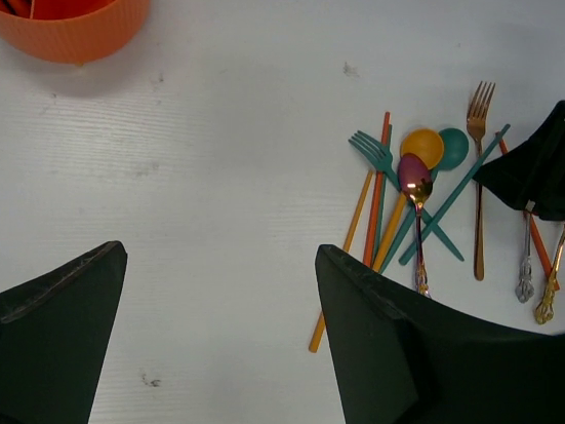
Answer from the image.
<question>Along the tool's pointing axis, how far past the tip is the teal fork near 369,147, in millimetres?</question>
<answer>220 millimetres.</answer>
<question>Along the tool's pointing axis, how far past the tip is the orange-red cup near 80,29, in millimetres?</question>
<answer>199 millimetres.</answer>
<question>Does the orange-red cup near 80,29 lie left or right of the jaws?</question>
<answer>It's left for the orange-red cup near 80,29.</answer>
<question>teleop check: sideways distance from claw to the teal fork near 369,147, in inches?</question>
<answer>5.5 inches to the right to line up with the teal fork near 369,147.</answer>
